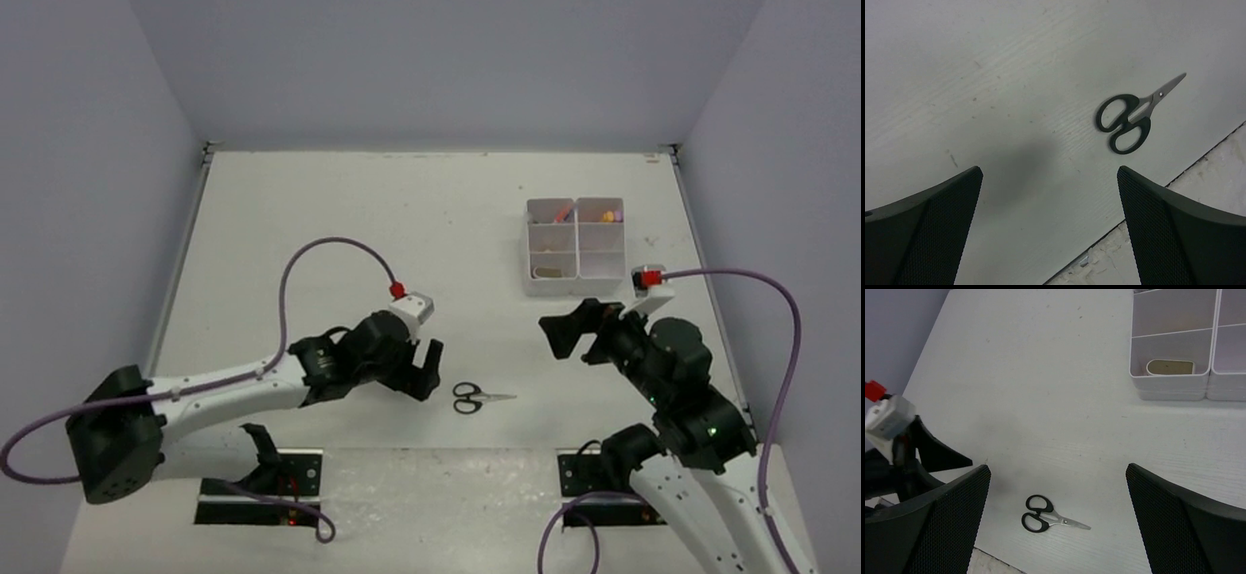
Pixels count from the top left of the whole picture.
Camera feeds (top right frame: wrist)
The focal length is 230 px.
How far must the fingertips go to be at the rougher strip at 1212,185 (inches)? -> 8.8 in
